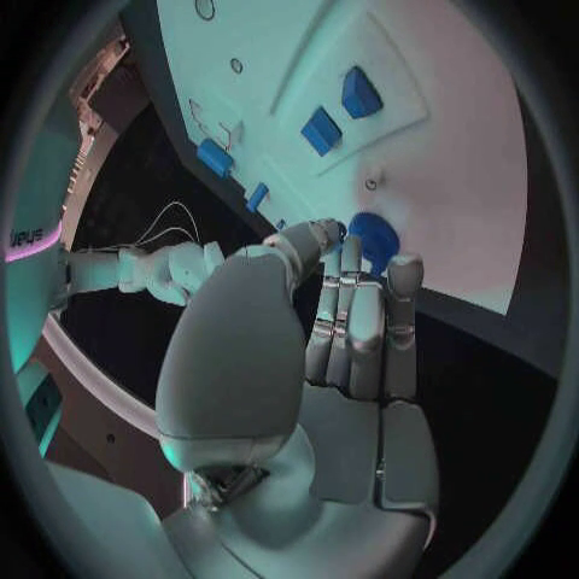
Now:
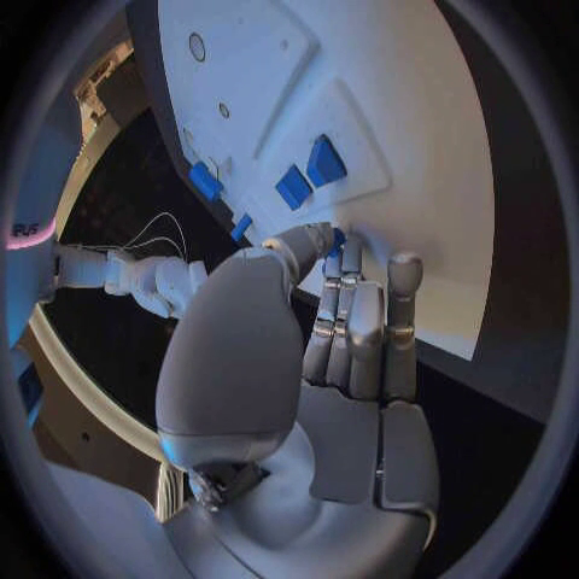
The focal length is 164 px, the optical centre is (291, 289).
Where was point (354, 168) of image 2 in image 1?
[389, 99]
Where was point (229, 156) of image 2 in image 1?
[241, 120]
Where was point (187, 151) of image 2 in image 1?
[193, 130]
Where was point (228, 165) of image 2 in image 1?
[239, 132]
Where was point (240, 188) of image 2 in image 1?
[254, 155]
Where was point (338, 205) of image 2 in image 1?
[370, 147]
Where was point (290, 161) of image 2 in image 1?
[315, 104]
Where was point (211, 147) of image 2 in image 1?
[221, 114]
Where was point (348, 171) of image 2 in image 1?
[383, 103]
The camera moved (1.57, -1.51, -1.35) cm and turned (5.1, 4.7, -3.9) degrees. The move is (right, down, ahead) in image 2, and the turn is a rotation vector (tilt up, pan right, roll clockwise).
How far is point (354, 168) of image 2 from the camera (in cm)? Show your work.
Same point in image 1: (389, 99)
Lens distortion: too large to triangulate
Estimated depth: about 7.5 cm
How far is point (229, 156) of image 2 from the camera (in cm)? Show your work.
Same point in image 1: (241, 120)
Lens distortion: too large to triangulate
Estimated depth: about 15.7 cm
